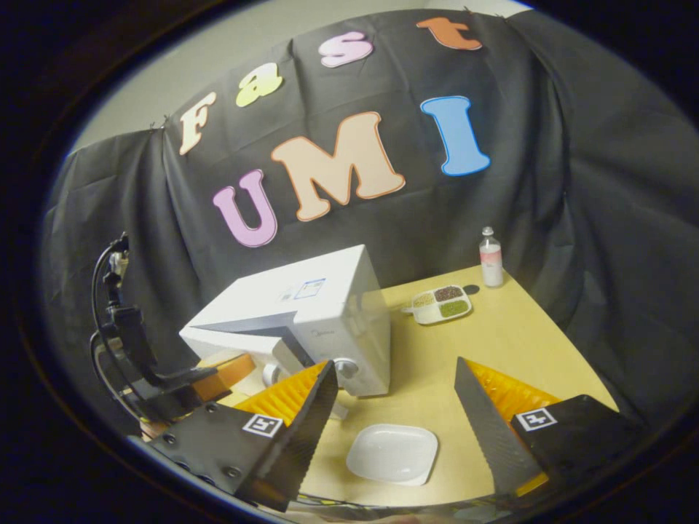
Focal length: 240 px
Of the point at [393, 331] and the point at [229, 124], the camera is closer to the point at [393, 331].
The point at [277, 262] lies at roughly 882 millimeters from the camera.
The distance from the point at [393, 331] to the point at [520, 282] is 558 millimeters.
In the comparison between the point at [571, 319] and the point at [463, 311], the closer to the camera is the point at [463, 311].
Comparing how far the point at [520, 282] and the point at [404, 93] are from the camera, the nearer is the point at [404, 93].
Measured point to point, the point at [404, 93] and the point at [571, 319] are 1190 millimeters apart.
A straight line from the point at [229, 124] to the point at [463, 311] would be 1123 millimeters long.
